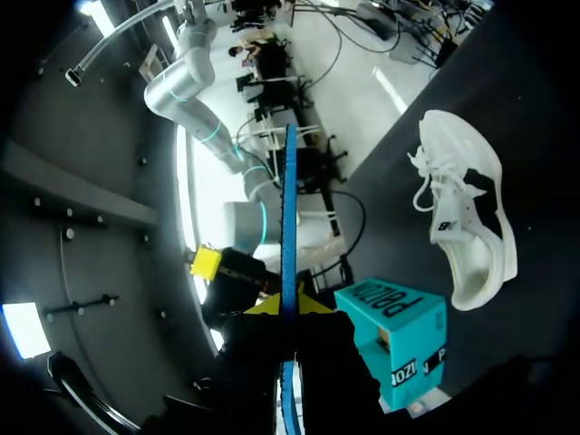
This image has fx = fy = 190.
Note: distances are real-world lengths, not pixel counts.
Q1. For the log: distance between the spot at (368,322) and the spot at (429,174)?
A1. 0.65 m.

Q2. Estimate depth: the spot at (333,184).
A2. 2.98 m.

Q3. In terms of distance to the camera, which is greater: the spot at (368,322) or the spot at (393,300)?
A3. The spot at (368,322).

